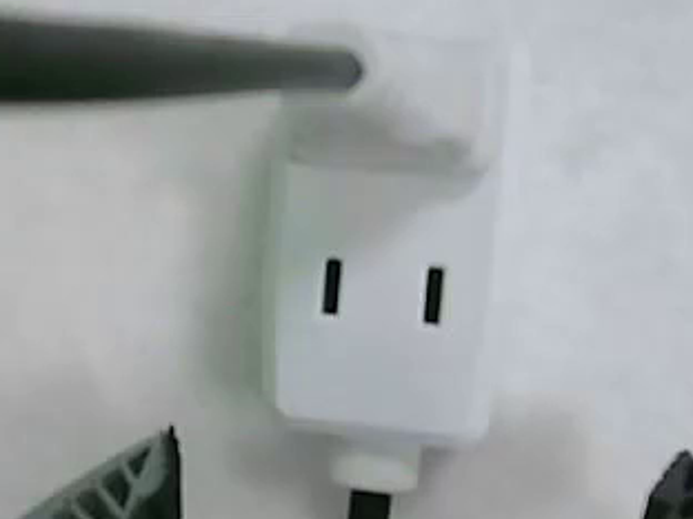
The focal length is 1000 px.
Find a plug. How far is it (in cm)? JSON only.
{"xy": [385, 178], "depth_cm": 12.8}
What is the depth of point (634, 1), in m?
0.131
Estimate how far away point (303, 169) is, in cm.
13.1
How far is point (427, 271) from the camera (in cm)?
12.8
